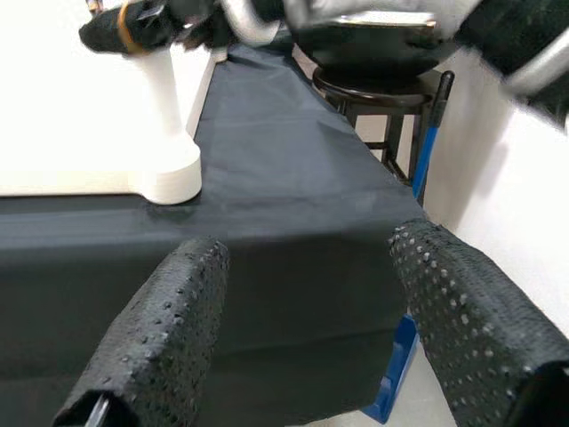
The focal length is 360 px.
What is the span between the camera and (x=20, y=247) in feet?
0.916

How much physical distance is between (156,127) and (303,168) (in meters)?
0.149

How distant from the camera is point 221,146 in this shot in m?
0.419

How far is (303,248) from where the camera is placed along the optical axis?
30.4 cm

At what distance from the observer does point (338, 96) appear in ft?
2.085

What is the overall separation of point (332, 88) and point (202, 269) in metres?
0.607

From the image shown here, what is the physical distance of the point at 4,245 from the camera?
279 millimetres

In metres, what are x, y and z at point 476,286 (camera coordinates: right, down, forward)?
(0.036, 0.014, 0.068)

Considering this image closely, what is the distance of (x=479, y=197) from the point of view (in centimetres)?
77.4

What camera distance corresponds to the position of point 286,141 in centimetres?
43.1

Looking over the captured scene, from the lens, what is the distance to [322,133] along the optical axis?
450 mm

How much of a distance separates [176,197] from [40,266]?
118 mm

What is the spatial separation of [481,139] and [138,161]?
69.9cm

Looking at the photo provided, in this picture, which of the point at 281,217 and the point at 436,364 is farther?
the point at 281,217

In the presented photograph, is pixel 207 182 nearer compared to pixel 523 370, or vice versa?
pixel 523 370

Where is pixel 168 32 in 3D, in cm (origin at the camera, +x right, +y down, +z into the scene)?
(-7.9, -12.0, 23.7)

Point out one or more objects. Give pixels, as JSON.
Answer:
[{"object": "black stool", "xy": [381, 85]}]

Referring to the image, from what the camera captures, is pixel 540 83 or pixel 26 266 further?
pixel 26 266
